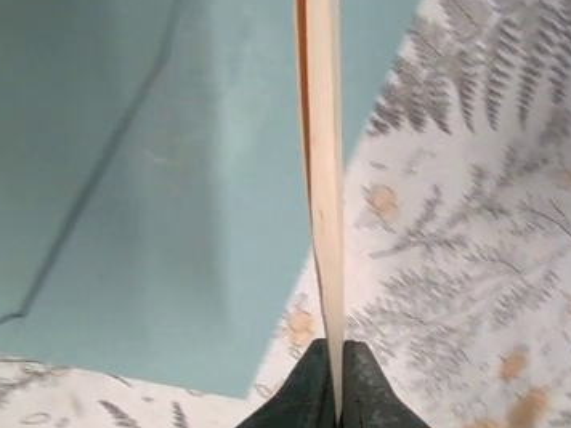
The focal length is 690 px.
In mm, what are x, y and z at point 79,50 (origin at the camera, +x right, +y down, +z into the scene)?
(-62, -49, 220)

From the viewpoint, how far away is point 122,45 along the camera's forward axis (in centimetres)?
22.5

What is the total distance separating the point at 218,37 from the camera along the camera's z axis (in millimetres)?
237

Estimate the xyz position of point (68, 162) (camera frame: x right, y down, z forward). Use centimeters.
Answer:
(-6.8, -1.6, 22.7)

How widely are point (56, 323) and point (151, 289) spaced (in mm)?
33

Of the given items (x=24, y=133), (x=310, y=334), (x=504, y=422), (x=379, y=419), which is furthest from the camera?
(x=504, y=422)

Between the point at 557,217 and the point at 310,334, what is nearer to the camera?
the point at 310,334

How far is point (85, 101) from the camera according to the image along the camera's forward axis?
0.737ft

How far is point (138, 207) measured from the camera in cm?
24.1

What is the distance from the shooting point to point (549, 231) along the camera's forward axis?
1.094 ft

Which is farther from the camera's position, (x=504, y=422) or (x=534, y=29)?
(x=504, y=422)

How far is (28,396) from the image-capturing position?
24.1cm

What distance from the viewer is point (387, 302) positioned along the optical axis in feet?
0.99

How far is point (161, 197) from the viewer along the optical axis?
24.3cm

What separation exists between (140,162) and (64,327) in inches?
2.45

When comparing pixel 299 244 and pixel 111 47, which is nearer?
pixel 111 47

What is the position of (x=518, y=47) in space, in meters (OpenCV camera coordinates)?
(0.101, -0.071, 0.293)

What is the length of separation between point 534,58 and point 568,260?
110 mm

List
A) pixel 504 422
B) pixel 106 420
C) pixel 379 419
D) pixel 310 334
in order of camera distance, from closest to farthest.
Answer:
pixel 379 419, pixel 106 420, pixel 310 334, pixel 504 422

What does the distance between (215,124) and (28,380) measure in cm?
10.9

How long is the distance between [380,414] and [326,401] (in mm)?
11

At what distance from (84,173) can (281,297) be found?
90 millimetres

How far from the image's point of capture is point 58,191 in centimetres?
22.8
